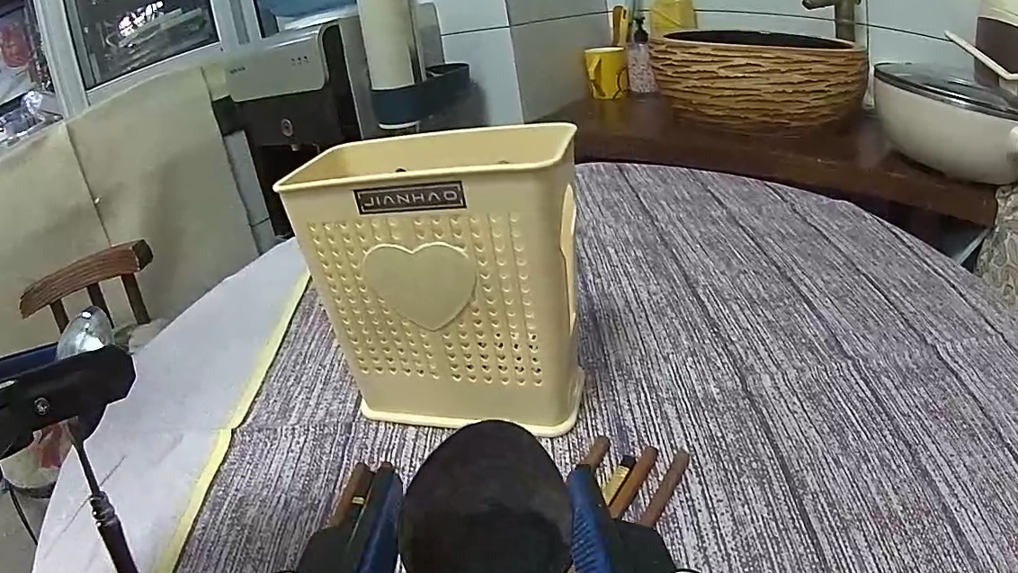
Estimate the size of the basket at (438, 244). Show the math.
Physical span ≈ 16.7 cm
Edges: (424, 134), (433, 425)
Span in pixels = sqrt((433 - 424)^2 + (425 - 134)^2) = 291 px
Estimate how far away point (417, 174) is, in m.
0.227
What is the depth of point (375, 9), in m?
0.726
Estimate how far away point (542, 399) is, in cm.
29.3
